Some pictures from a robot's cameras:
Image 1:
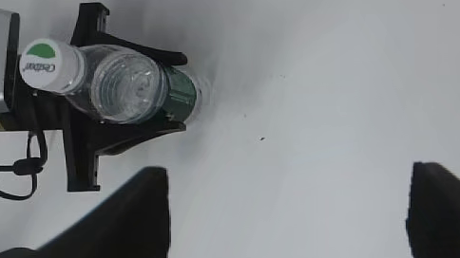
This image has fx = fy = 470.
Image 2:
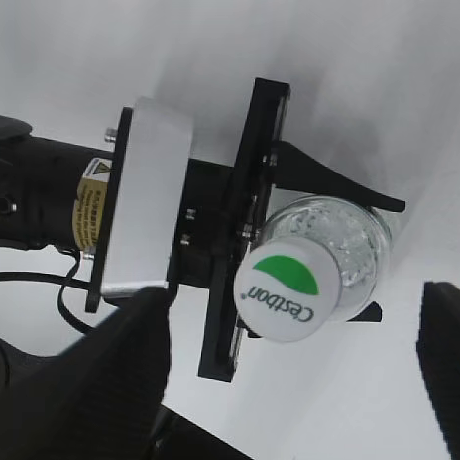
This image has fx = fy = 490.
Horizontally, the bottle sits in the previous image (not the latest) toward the left.
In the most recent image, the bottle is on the right.
